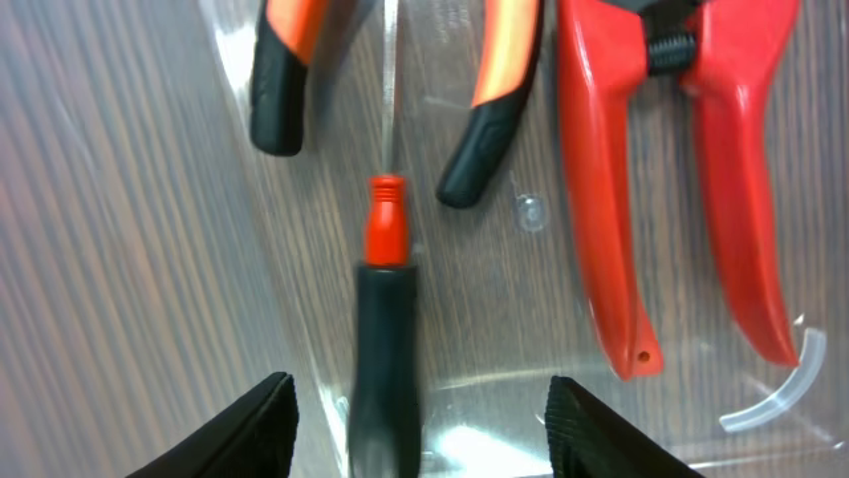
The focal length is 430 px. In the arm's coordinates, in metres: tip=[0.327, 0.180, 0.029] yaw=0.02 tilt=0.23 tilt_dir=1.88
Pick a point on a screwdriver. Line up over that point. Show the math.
Screwdriver: at (385, 420)
Spot straight below the gripper: (429, 321)
Gap right in the image ≈ -0.010 m
Gap up in the image ≈ -0.021 m
Image right, in the arm's axes = (cos(yaw), sin(yaw)) = (cos(0.02), sin(0.02)) = (1.000, 0.020)
Image up, in the arm's axes = (-sin(yaw), cos(yaw)) = (-0.020, 1.000)
Move = gap right * image right + gap up * image up = -0.010 * (1.000, 0.020) + (-0.021) * (-0.020, 1.000) = (-0.010, -0.021) m
Target = tip + move = (0.327, 0.180) + (-0.010, -0.021) = (0.317, 0.159) m
Distance to move = sqrt((-0.010)^2 + (-0.021)^2) = 0.023 m
Lined up before moving (within 0.02 m)? 0.023 >= 0.02, so no
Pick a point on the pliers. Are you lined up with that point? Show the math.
Pliers: at (629, 40)
Spot straight below the gripper: (429, 321)
Gap right in the image ≈ 0.047 m
Gap up in the image ≈ 0.078 m
Image right, in the arm's axes = (cos(yaw), sin(yaw)) = (cos(0.02), sin(0.02)) = (1.000, 0.020)
Image up, in the arm's axes = (-sin(yaw), cos(yaw)) = (-0.020, 1.000)
Move = gap right * image right + gap up * image up = 0.047 * (1.000, 0.020) + 0.078 * (-0.020, 1.000) = (0.045, 0.079) m
Target = tip + move = (0.327, 0.180) + (0.045, 0.079) = (0.372, 0.259) m
Distance to move = sqrt(0.045^2 + 0.079^2) = 0.091 m
Lined up (within 0.02 m)? 0.091 >= 0.02, so no
